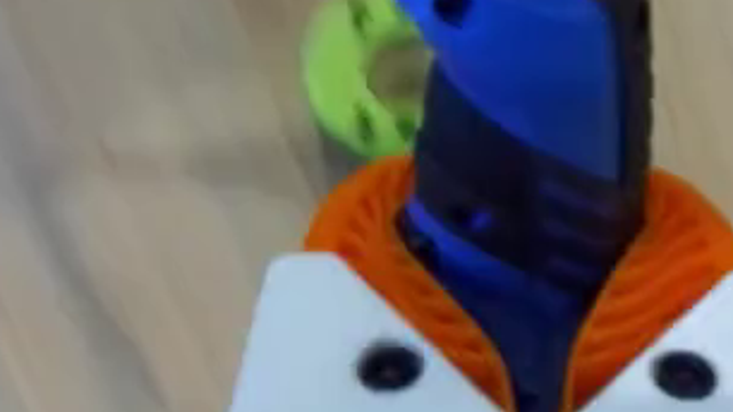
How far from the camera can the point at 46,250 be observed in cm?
42.1

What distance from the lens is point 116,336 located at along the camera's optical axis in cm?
42.8

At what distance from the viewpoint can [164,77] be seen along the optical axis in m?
0.42

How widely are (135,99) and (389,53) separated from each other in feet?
0.38

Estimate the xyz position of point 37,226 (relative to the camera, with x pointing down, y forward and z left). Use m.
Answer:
(0.008, 0.419, 0.143)

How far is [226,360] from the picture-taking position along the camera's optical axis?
43.5cm

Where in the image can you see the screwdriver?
(525, 123)

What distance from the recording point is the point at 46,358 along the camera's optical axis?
1.398 ft

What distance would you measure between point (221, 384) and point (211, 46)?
15.8cm

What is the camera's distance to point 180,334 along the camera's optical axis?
43.2cm

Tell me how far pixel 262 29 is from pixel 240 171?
0.07 meters

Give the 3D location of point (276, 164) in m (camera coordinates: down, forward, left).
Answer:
(-0.020, 0.427, 0.041)

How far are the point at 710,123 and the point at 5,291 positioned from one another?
350 millimetres

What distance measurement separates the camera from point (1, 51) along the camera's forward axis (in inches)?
16.11

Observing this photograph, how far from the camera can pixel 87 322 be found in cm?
42.6
